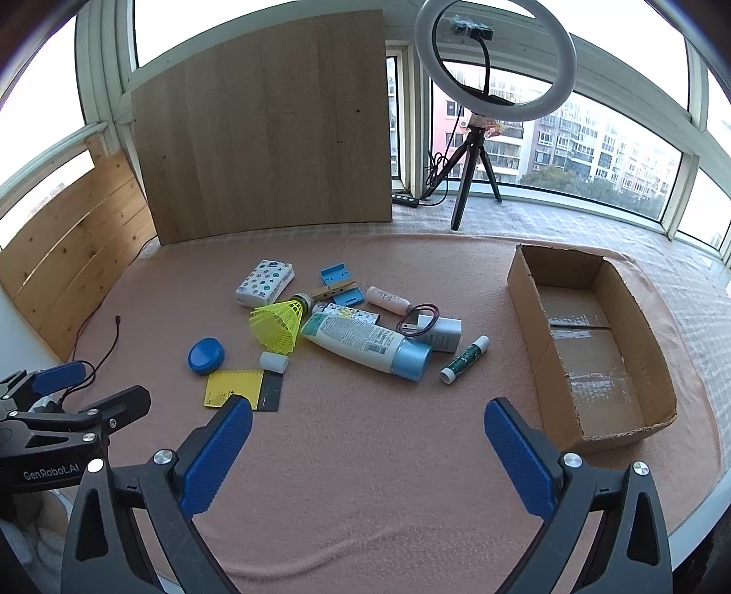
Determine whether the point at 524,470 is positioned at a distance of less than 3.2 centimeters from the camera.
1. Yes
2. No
2.
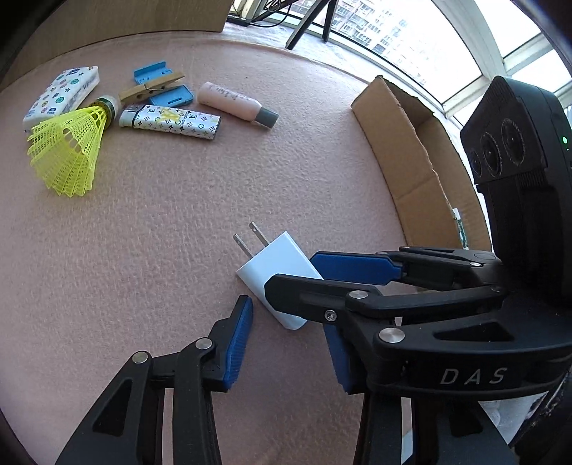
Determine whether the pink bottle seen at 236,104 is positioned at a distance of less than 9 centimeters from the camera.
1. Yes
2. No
2.
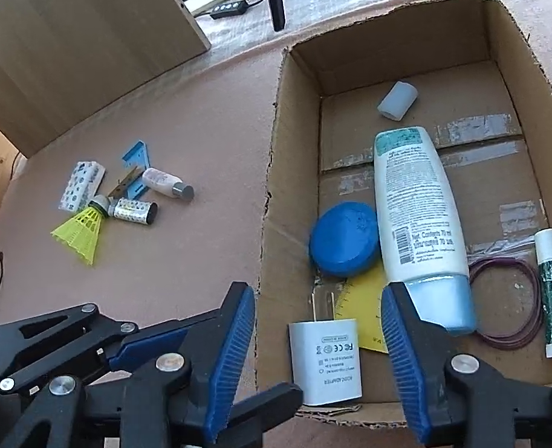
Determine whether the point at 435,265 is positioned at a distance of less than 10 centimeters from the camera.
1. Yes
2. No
2.
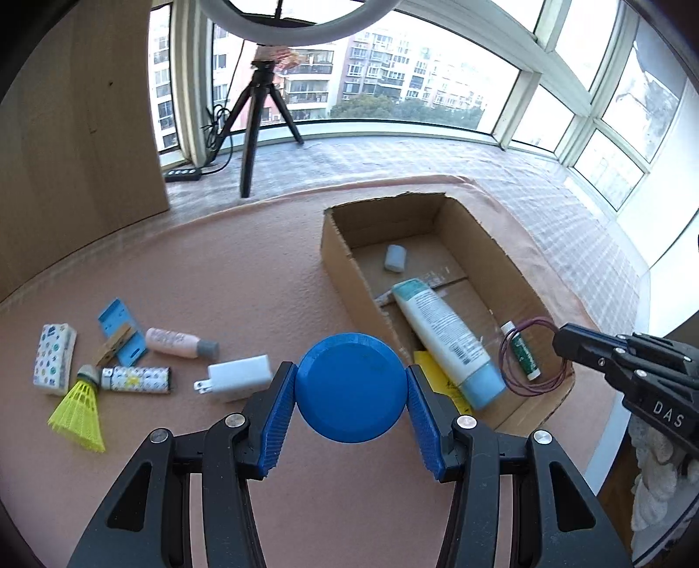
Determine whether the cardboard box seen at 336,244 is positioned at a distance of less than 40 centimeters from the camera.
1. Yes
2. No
1.
